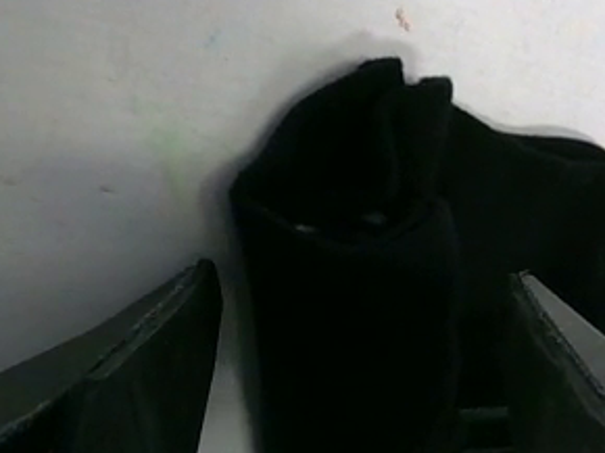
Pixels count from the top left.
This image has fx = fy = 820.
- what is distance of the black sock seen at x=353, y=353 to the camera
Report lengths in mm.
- 158 mm.
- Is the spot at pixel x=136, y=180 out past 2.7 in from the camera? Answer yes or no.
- Yes.
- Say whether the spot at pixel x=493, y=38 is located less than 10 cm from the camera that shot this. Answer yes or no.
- No.
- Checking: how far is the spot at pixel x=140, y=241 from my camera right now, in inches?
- 5.7 in.
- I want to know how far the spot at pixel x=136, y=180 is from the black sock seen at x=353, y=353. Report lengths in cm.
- 5.2 cm.
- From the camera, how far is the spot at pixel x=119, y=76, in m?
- 0.133 m.
